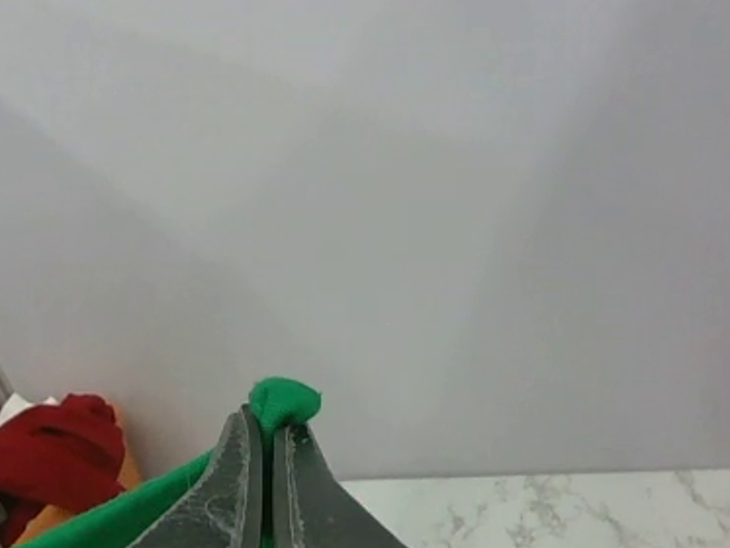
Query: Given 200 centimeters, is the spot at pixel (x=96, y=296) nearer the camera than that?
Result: yes
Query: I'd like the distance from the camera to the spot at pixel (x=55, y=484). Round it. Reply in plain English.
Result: Close to 86 centimeters.
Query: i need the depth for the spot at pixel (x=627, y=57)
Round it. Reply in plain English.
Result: The spot at pixel (x=627, y=57) sits about 73 centimeters away.
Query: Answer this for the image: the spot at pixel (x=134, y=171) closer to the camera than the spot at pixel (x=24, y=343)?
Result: yes
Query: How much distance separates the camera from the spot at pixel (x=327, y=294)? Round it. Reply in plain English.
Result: Depth: 92 centimeters.
